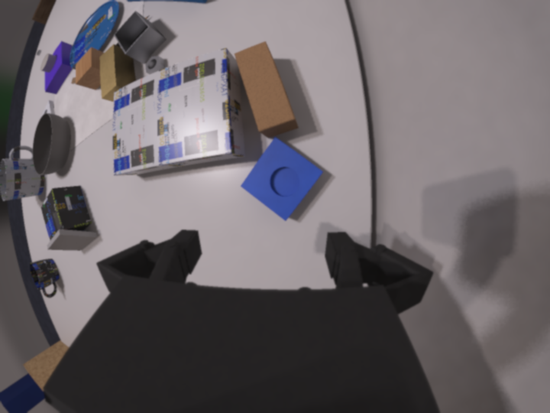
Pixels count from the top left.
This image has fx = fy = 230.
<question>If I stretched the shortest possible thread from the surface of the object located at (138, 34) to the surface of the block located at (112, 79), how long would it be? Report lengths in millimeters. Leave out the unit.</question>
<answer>6</answer>
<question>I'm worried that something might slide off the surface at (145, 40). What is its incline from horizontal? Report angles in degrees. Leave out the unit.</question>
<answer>90</answer>
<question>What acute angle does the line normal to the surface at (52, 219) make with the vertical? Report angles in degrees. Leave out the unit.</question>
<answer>0</answer>
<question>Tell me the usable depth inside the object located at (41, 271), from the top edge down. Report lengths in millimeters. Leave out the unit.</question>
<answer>61</answer>
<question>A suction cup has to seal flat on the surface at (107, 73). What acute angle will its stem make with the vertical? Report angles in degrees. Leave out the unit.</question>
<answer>0</answer>
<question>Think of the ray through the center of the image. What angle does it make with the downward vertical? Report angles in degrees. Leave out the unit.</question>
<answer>13</answer>
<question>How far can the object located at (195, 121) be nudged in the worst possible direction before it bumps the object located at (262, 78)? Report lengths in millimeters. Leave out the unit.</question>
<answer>7</answer>
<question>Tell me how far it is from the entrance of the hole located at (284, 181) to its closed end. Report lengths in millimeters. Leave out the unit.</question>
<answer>6</answer>
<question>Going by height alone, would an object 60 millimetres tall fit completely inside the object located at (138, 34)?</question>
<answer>nope</answer>
